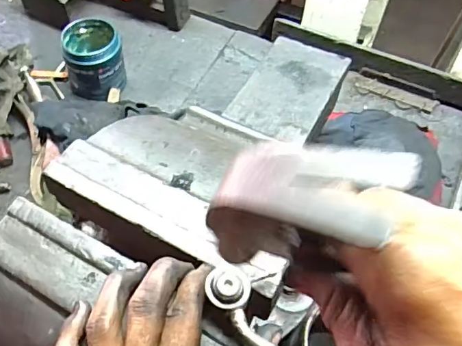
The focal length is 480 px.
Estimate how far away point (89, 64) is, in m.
0.72
